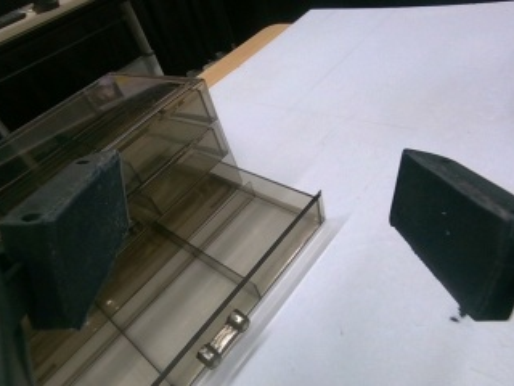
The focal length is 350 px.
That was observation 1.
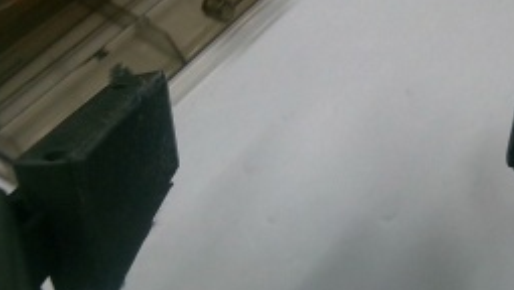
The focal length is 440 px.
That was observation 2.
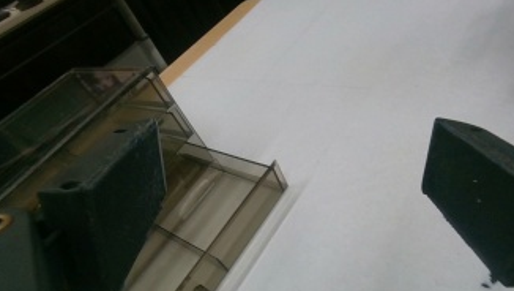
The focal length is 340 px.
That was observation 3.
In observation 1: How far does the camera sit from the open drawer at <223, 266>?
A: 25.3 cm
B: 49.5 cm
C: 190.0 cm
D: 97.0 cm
A

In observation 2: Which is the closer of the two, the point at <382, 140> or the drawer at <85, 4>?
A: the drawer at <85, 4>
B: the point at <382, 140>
B

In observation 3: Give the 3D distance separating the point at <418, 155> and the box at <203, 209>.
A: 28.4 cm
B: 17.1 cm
B

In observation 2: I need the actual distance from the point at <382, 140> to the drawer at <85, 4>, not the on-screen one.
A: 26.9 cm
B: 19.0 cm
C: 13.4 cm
B

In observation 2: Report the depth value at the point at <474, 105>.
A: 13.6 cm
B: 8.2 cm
A

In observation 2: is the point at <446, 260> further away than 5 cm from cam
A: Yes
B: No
A

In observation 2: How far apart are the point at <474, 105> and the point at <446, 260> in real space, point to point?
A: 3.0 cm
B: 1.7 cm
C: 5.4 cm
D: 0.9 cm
C

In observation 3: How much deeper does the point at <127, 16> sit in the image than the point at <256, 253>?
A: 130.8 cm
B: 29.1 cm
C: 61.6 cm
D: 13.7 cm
A

